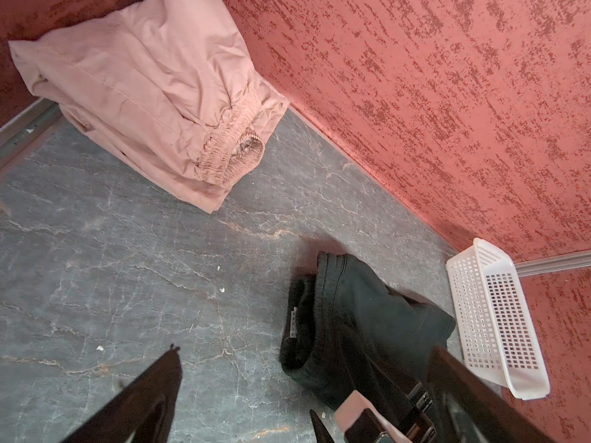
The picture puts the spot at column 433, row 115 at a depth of 51 cm.
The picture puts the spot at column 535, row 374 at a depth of 65 cm.
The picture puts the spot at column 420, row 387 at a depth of 27 cm.
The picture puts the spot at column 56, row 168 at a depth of 29 cm.
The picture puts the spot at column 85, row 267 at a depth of 28 cm.
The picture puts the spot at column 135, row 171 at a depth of 34 cm.
